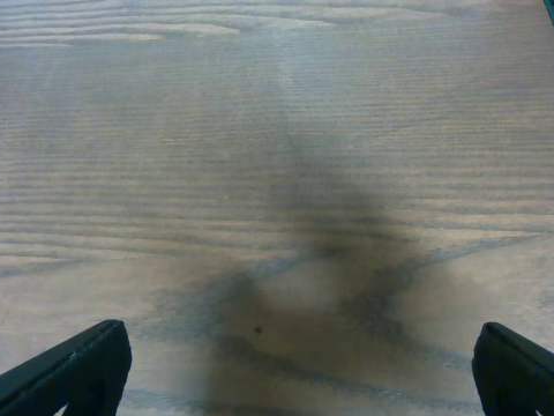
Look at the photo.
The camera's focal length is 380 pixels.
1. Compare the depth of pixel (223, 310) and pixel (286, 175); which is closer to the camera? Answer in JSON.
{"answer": "pixel (223, 310)"}
